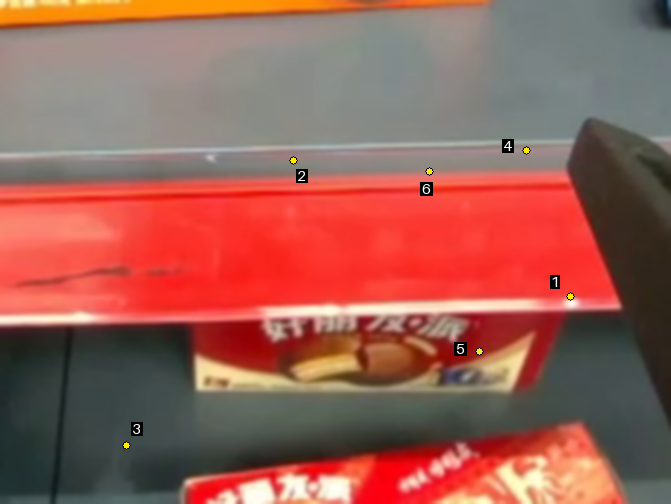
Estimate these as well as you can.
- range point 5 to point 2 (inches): 17.4
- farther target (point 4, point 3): point 3
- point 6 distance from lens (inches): 9.7
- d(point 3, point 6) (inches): 17.4
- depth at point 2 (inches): 9.3
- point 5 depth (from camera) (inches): 25.7
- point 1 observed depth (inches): 10.5
